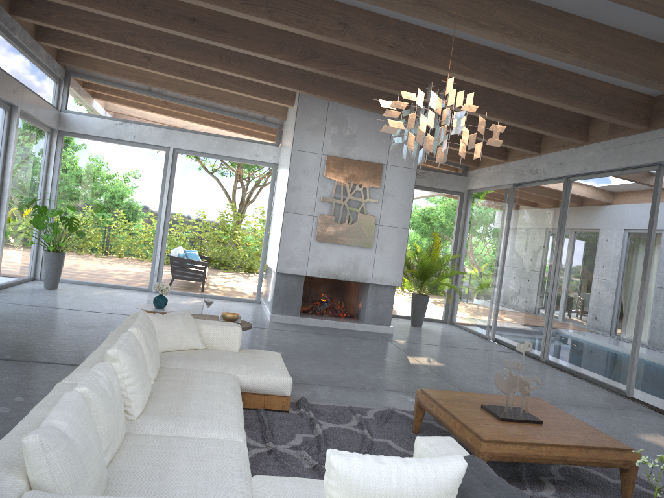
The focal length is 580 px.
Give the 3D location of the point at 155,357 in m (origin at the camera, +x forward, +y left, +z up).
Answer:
(3.78, 1.16, -0.71)

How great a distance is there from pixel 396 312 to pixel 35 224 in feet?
21.8

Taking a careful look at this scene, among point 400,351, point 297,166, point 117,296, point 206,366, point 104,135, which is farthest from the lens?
point 104,135

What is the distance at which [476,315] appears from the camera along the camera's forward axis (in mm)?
10608

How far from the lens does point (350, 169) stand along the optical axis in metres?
9.01

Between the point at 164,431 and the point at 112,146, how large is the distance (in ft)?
28.0

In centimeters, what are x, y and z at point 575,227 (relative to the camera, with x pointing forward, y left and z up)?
(814, -345, 31)

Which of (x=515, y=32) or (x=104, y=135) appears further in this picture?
(x=104, y=135)

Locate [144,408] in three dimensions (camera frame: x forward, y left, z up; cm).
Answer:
(318, 103, -88)

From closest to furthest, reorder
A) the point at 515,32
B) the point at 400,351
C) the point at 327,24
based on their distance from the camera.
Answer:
the point at 515,32 < the point at 327,24 < the point at 400,351

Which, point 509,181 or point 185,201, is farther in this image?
point 185,201

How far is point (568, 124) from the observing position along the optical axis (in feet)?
25.5

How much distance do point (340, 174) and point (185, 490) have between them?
7.07 meters

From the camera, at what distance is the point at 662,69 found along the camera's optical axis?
211 inches

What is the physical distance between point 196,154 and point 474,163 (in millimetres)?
5301

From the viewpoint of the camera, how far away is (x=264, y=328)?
27.0 feet

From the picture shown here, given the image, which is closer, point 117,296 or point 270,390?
point 270,390

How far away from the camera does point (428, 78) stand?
7.37 metres

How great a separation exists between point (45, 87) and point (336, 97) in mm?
4961

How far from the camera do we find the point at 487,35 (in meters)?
5.09

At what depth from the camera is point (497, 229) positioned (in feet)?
33.6

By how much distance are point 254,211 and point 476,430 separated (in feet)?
26.4

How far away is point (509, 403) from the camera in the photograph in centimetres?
424
